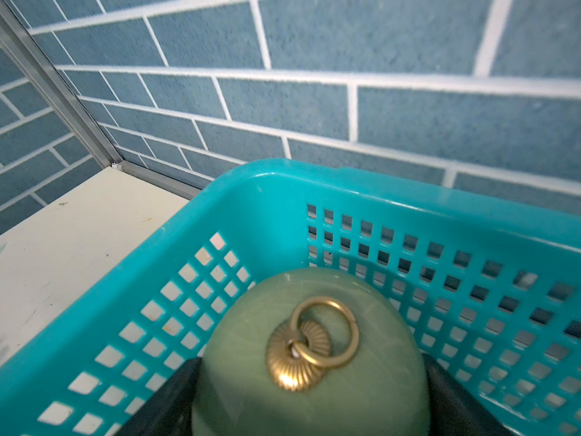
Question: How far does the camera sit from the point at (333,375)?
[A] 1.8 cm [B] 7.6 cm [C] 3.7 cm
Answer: B

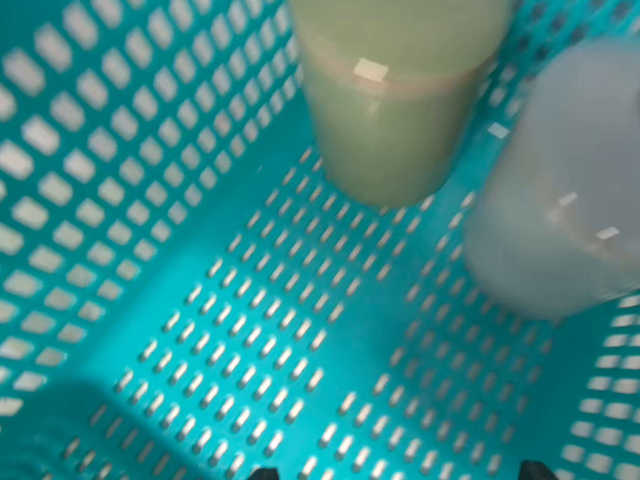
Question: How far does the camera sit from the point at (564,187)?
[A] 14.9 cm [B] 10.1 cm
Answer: B

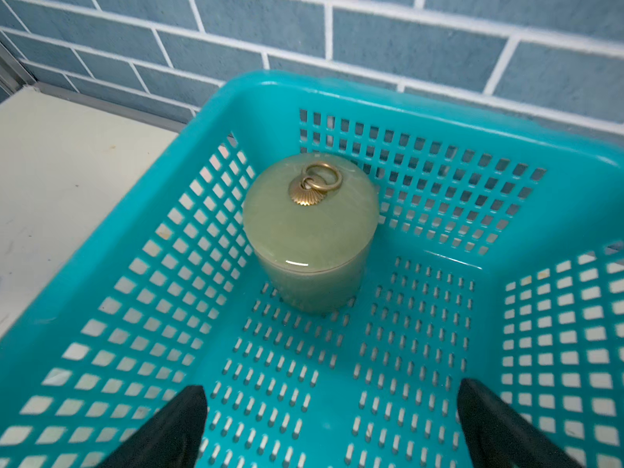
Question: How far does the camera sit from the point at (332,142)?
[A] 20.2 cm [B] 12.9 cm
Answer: A

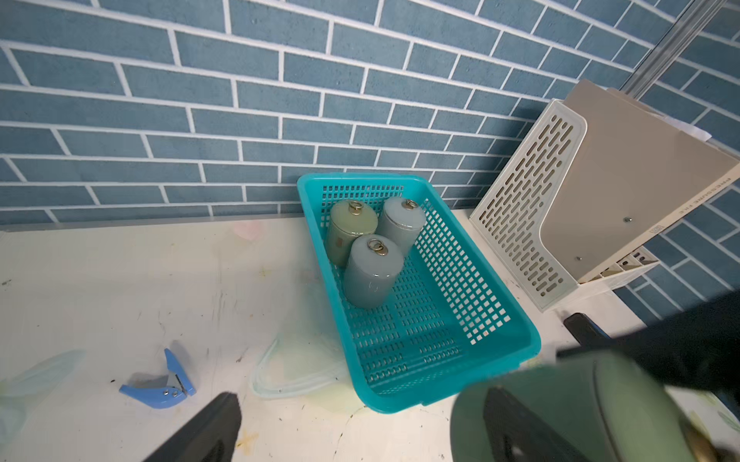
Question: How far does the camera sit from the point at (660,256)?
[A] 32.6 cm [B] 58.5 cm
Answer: B

